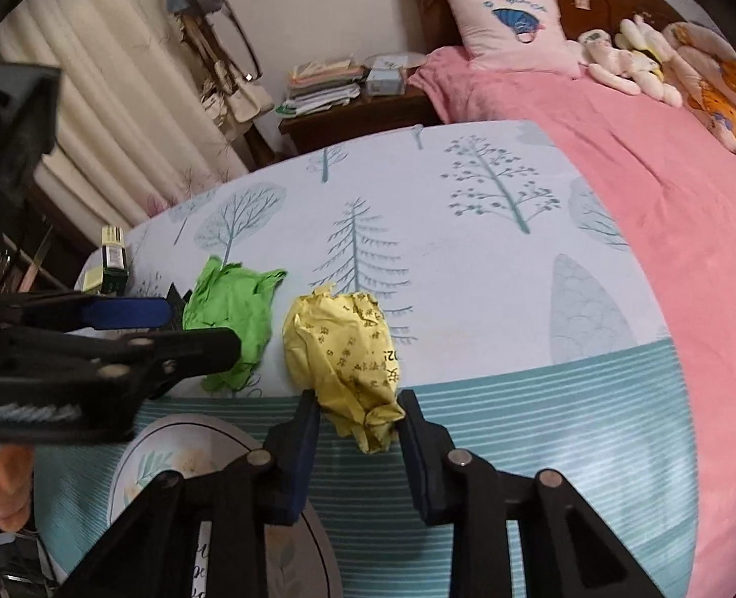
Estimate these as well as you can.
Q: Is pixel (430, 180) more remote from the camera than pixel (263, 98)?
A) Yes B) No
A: B
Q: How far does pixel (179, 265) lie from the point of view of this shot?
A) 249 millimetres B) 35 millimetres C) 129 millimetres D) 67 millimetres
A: A
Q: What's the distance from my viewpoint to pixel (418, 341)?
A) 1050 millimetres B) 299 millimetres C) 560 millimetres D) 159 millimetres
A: D
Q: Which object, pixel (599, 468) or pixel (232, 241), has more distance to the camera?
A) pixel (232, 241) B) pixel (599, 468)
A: A
